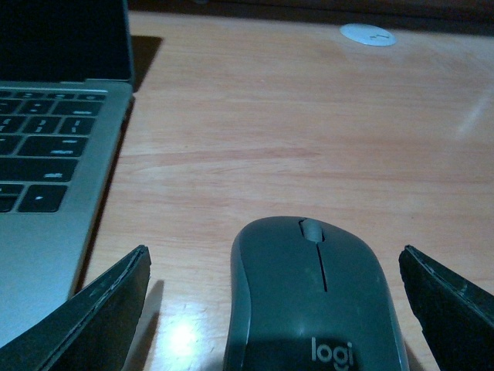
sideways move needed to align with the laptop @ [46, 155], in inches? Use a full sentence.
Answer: Lining my fingers up with the laptop @ [46, 155] takes a sideways move of 4.4 inches left.
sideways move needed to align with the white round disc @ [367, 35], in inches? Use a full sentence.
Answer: Lining my fingers up with the white round disc @ [367, 35] takes a sideways move of 5.4 inches right.
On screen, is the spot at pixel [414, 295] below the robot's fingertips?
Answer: Yes.
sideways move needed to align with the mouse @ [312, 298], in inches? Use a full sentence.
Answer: Lining my fingers up with the mouse @ [312, 298] takes a sideways move of 0.5 inches right.
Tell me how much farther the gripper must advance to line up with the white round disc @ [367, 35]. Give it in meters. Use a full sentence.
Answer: Depth-wise, along the approach, the white round disc @ [367, 35] lies in front of the fingers by 0.341 meters.
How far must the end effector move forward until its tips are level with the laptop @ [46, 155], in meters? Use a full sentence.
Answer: Measured along the approach axis, the fingertips are short of the laptop @ [46, 155] by 0.068 meters.
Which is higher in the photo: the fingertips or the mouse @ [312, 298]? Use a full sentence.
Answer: In the photo, the fingertips appear higher than the mouse @ [312, 298].
